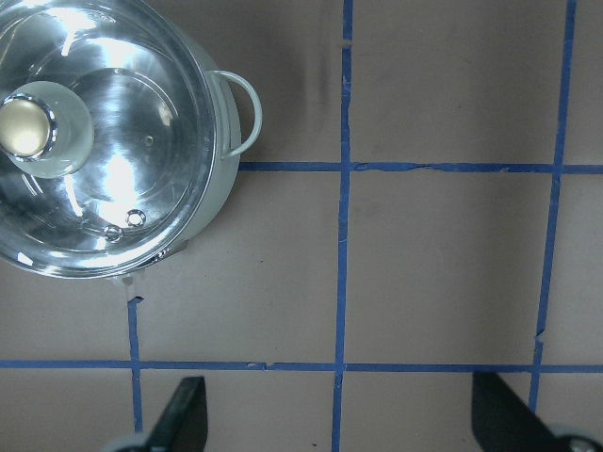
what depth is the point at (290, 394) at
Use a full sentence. From the viewpoint of this photo, the point at (290, 394) is 52.4 centimeters away.
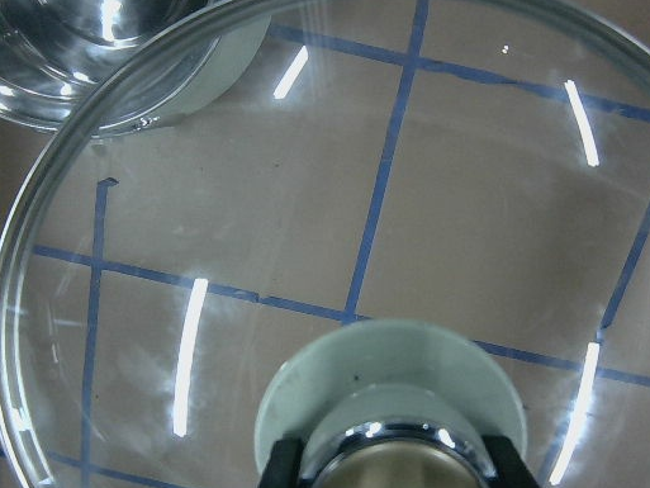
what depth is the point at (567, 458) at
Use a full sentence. From the viewpoint of this photo, the point at (567, 458) is 57.2 centimeters away.
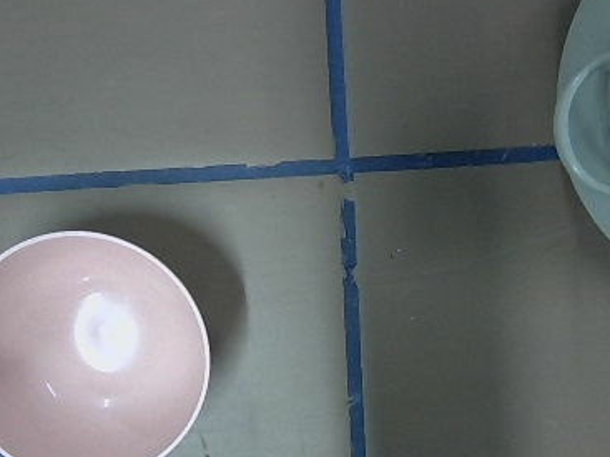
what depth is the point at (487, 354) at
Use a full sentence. From the viewpoint of this photo, the point at (487, 354) is 50.5 centimeters away.
